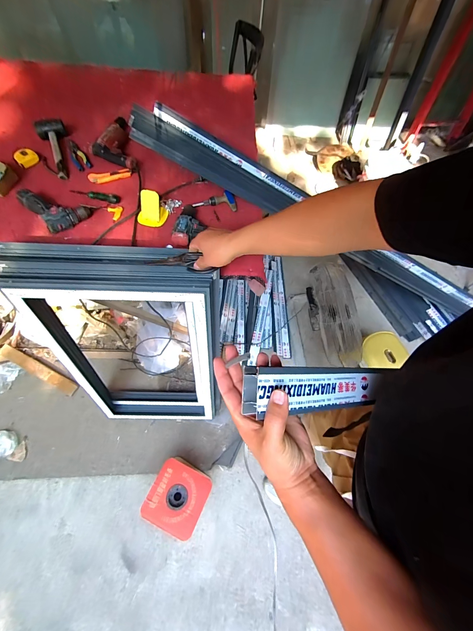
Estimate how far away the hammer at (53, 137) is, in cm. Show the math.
Opposite edges: (38, 120), (67, 179)
Physical size parallel to the image plane ≈ 24.5 cm
Apparent size = √((67 - 38)² + (179 - 120)²) = 66 px
Focal length ≈ 260 px
Depth = focal length · physical size / apparent size = 260 · 24.5 / 66 = 96.5 cm
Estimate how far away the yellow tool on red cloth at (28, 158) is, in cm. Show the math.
Opposite edges: (13, 158), (39, 158)
Physical size parallel to the image plane ≈ 9.7 cm
Apparent size = 39 - 13 = 26 px
Depth = focal length · physical size / apparent size = 260 · 9.7 / 26 = 97.0 cm
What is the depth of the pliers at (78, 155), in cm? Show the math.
Opposite edges: (69, 139), (88, 168)
Physical size parallel to the image plane ≈ 13.3 cm
Apparent size = √((88 - 69)² + (168 - 139)²) = 35 px
Depth = focal length · physical size / apparent size = 260 · 13.3 / 35 = 98.8 cm
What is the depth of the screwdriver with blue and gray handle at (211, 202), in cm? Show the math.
Opposite edges: (191, 204), (237, 208)
Physical size parallel to the image plane ≈ 15.4 cm
Apparent size = √((237 - 191)² + (208 - 204)²) = 46 px
Depth = focal length · physical size / apparent size = 260 · 15.4 / 46 = 87.0 cm
